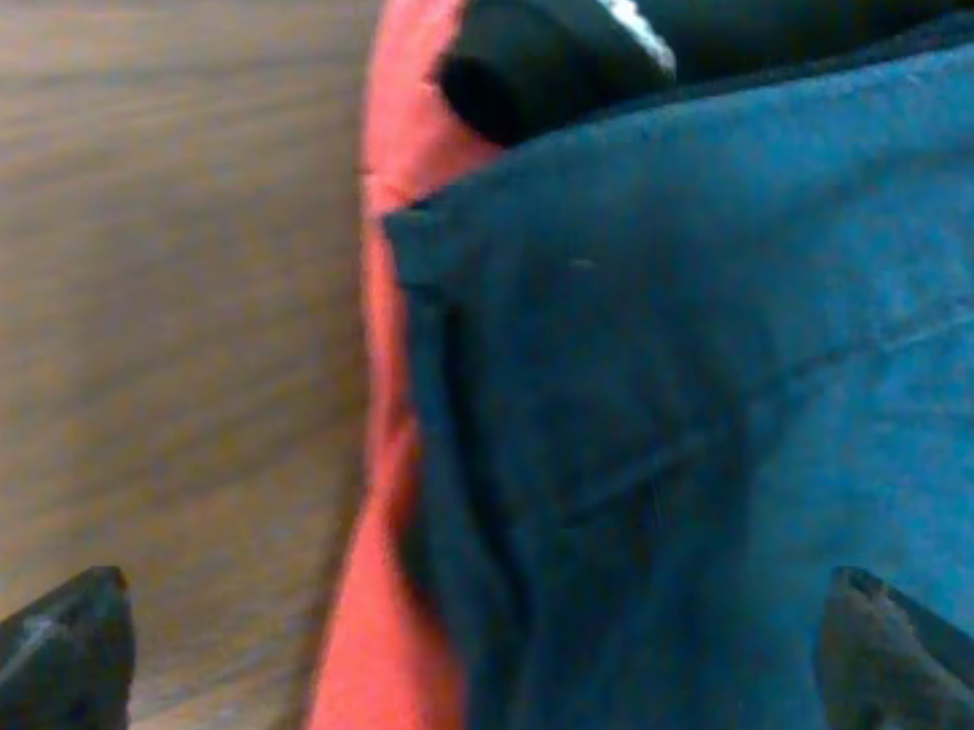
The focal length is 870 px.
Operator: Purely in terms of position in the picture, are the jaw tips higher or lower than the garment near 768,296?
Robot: The jaw tips are lower in the picture.
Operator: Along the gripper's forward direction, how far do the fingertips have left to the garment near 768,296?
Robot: The along-axis distance from the fingertips to the garment near 768,296 works out to 58 mm.
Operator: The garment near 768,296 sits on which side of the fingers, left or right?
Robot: To reach the garment near 768,296, the hand has to go right.
